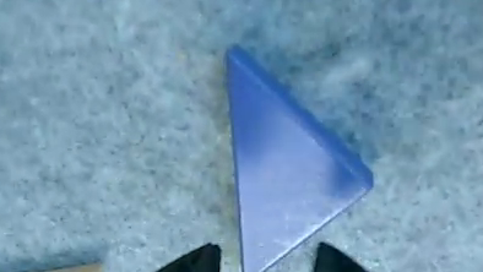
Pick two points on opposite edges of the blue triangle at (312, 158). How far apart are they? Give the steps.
True size ≈ 3.0 cm
Opposite edges: (235, 165), (357, 155)
Size in pixels = √((357 − 235)² + (165 − 155)²) = 122 px
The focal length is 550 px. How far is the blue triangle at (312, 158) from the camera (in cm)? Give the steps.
Distance from the camera = focal length × true size ÷ size in pixels = 550 × 3.0 ÷ 122 = 13.5 cm
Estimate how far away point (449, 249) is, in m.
0.15
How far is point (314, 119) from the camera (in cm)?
13.6
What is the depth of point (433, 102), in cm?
13.2
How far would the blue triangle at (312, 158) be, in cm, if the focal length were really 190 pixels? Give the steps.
Distance from the camera = focal length × true size ÷ size in pixels = 190 × 3.0 ÷ 122 = 4.7 cm
